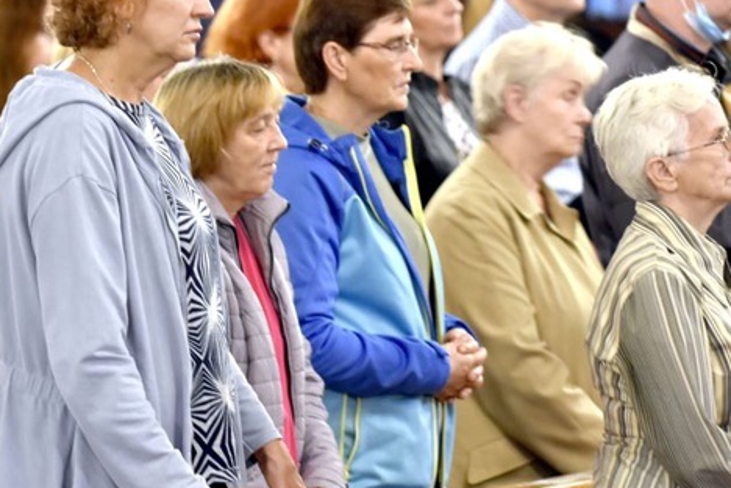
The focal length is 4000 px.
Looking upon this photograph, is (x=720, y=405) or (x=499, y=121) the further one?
(x=499, y=121)

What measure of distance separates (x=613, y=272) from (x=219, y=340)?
2.49 feet

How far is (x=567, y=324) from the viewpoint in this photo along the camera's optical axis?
8282mm

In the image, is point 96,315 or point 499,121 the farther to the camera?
point 499,121

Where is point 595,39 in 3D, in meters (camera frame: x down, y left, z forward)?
(-0.77, -0.88, 15.20)

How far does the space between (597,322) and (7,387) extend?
1090 millimetres

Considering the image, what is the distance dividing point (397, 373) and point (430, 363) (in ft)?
0.27

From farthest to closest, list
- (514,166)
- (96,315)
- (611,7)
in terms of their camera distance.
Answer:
(611,7) > (514,166) > (96,315)

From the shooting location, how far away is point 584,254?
28.2 feet

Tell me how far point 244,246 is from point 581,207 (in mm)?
3046

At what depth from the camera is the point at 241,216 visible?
6915 mm

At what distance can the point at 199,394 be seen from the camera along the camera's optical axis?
5.84 m

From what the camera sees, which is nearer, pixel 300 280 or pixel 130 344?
pixel 130 344

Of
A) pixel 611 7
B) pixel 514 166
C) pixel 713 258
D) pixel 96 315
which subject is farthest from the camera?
pixel 611 7

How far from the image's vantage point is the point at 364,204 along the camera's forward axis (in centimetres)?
750

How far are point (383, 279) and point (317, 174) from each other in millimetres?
238

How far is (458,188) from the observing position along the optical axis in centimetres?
841

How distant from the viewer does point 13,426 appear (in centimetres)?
558

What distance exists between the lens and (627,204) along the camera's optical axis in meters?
8.74

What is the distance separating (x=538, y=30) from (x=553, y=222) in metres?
0.45

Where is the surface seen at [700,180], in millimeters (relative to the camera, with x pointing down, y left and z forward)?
(-103, -544, 6494)

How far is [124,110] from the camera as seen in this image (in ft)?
18.8

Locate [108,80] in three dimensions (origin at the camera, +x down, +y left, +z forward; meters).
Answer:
(-0.24, 0.37, 5.80)
